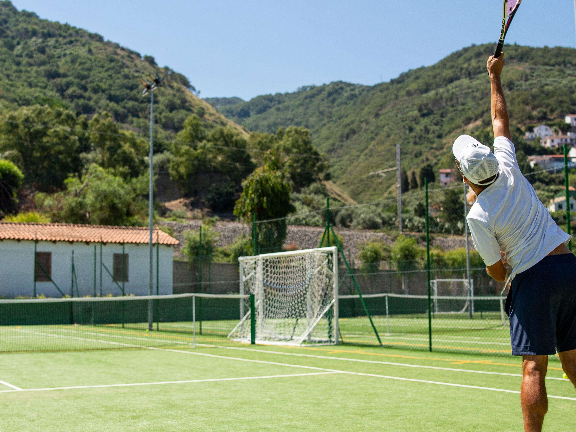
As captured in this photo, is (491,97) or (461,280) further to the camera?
(461,280)

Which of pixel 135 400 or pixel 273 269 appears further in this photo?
pixel 273 269

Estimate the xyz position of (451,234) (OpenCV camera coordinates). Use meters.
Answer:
(12.76, 1.51, 52.97)

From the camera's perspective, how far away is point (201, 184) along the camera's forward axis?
76558 millimetres

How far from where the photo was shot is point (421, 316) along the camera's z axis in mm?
31458

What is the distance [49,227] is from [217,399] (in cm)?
3029

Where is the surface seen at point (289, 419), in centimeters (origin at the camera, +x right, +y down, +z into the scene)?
(1, 194, 640)

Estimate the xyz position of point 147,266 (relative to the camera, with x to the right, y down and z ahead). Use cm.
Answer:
(-738, 269, 3543)

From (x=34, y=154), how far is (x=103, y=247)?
43.5 meters

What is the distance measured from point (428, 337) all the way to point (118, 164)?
61456mm

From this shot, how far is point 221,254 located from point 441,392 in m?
30.2

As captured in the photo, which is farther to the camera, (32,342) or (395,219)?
(395,219)

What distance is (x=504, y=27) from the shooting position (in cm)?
497

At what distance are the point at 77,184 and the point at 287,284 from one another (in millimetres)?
38320

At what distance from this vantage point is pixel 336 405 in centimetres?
717

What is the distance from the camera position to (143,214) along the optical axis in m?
53.0

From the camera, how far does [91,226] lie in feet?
126

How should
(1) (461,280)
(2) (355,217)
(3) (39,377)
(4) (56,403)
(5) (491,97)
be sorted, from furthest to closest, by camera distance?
(2) (355,217)
(1) (461,280)
(3) (39,377)
(4) (56,403)
(5) (491,97)

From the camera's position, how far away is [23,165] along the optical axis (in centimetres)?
7291

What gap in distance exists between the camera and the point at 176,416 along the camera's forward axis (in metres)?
6.53

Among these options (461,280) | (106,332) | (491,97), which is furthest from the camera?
(461,280)

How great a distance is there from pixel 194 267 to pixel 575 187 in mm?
19333

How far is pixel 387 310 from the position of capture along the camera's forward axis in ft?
70.5
